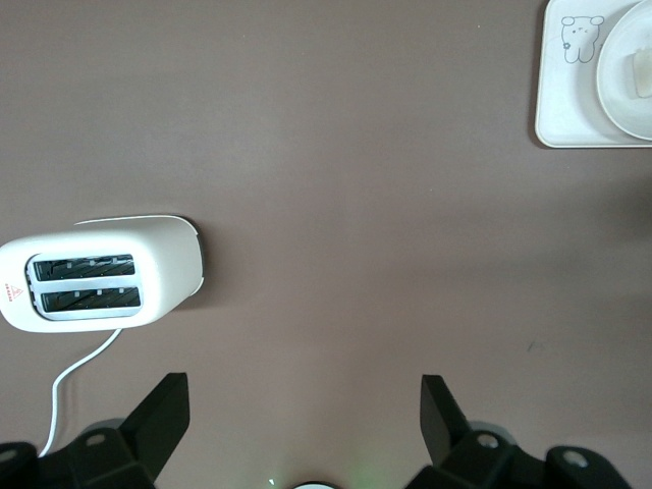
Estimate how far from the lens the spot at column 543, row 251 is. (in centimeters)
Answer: 63.2 cm
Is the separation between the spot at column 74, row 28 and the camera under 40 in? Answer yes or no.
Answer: yes
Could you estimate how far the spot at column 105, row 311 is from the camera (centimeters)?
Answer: 51.7 cm
